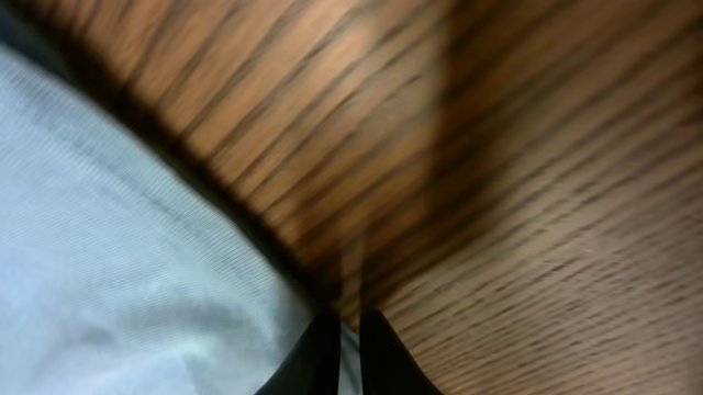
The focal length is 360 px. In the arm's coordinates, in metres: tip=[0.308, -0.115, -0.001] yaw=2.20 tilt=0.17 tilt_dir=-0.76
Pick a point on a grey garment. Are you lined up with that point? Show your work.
Grey garment: at (149, 307)
Going straight down, the gripper lands at: (352, 304)
Gap right in the image ≈ -0.066 m
Gap up in the image ≈ -0.010 m
Image right, in the arm's axes = (cos(yaw), sin(yaw)) = (cos(2.20), sin(2.20)) = (-0.589, 0.808)
Image up, in the arm's axes = (-sin(yaw), cos(yaw)) = (-0.808, -0.589)
Move = gap right × image right + gap up × image up = -0.066 × (-0.589, 0.808) + (-0.010) × (-0.808, -0.589) = (0.047, -0.047) m
Goal = tip + move = (0.308, -0.115) + (0.047, -0.047) = (0.355, -0.162) m
Distance to move = √(0.047² + (-0.047)²) = 0.066 m
Lined up (within 0.02 m)? 0.066 ≥ 0.02, so no
